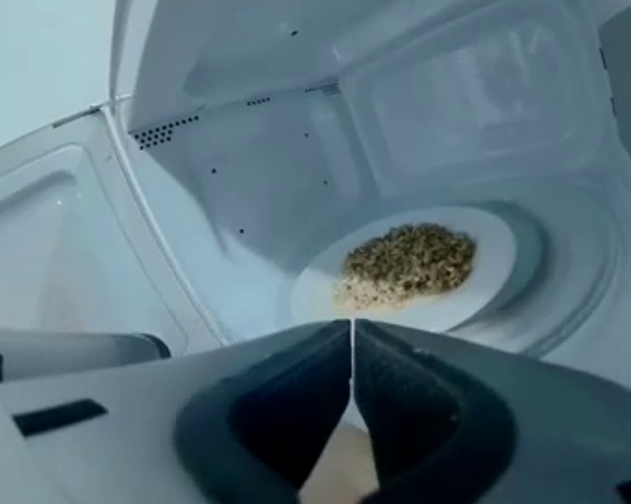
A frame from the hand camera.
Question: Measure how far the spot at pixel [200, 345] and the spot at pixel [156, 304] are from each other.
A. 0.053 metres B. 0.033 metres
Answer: A

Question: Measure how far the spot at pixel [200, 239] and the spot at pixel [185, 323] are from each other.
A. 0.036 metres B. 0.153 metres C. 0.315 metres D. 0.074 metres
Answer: D

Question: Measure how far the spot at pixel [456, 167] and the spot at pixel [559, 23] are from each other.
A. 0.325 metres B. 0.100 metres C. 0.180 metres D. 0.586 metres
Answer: C

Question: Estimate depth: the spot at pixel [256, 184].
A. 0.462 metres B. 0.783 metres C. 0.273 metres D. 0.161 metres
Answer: C

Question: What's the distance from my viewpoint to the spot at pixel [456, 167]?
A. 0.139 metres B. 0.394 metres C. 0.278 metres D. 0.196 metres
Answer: C

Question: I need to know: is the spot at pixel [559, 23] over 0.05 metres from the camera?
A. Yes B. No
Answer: A

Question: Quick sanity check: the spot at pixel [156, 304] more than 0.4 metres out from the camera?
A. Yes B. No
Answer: B

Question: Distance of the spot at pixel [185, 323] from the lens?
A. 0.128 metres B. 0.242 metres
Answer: B

